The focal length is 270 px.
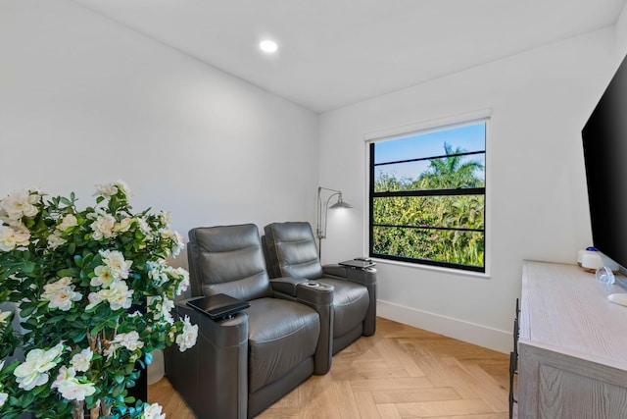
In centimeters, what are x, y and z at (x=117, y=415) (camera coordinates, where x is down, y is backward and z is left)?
(71, -91, 67)

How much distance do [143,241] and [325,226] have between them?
2.73m

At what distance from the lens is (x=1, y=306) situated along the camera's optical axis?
1178 mm

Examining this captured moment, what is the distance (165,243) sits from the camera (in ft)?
3.22

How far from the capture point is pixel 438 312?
2.64 m

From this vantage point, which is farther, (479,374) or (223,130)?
(223,130)

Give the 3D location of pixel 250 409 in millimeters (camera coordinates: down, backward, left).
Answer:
(1149, -1524, 363)

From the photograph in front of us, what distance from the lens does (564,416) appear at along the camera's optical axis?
79cm

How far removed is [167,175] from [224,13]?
4.11ft

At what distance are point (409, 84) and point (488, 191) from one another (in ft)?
4.36

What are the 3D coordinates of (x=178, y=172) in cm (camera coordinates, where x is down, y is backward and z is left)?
(-31, -222, 113)

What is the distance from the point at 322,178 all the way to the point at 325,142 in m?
0.47

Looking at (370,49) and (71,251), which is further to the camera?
(370,49)

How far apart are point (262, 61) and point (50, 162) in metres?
1.71

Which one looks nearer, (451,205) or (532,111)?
(532,111)

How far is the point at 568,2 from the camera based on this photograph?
168 centimetres

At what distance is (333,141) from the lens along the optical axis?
11.3 feet

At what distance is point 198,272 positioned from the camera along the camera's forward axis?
78.5 inches

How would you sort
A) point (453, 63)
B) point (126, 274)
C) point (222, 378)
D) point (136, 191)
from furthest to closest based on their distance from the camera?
point (453, 63) > point (136, 191) > point (222, 378) > point (126, 274)

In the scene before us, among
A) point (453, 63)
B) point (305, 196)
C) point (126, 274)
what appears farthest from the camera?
point (305, 196)

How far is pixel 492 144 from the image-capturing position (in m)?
2.35

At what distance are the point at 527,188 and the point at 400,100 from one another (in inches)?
58.1

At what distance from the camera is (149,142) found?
2.06 m
